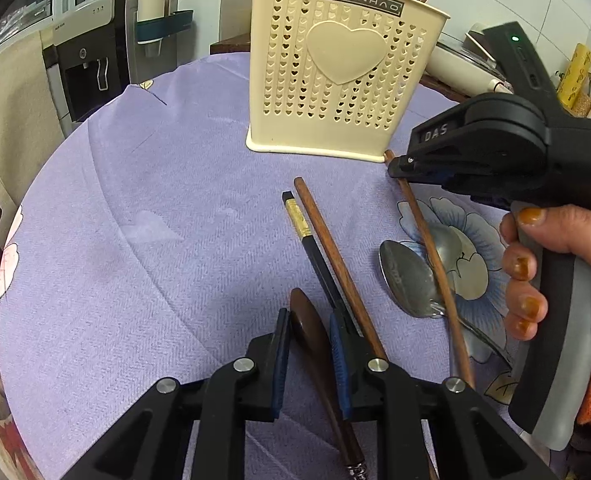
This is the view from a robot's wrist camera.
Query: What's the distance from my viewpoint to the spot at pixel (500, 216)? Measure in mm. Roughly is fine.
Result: ~203 mm
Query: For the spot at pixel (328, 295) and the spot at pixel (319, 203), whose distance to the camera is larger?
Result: the spot at pixel (319, 203)
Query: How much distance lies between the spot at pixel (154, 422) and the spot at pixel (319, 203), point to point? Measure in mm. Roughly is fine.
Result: ~164 mm
